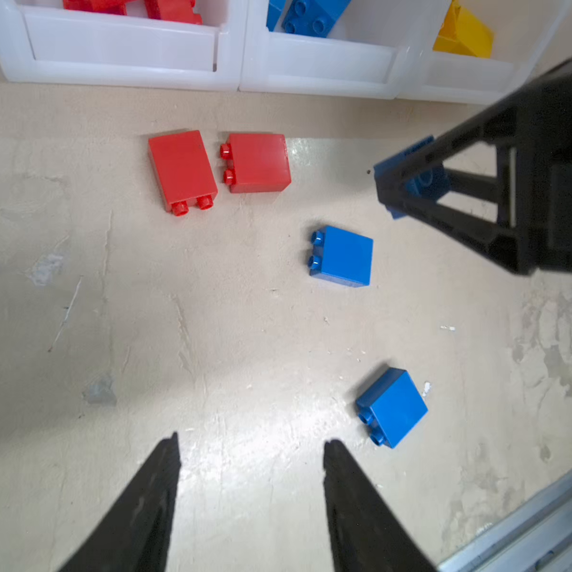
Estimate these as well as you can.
Query: If the image is turned a quarter turn counterclockwise, does the yellow lego located at x=467, y=38 end up higher or lower than the red lego located at x=178, y=151?
Result: higher
Query: Put a dot at the midpoint of the yellow lego located at x=467, y=38 and the red lego located at x=178, y=151: is the red lego located at x=178, y=151 to the dot's left or right?
Result: left
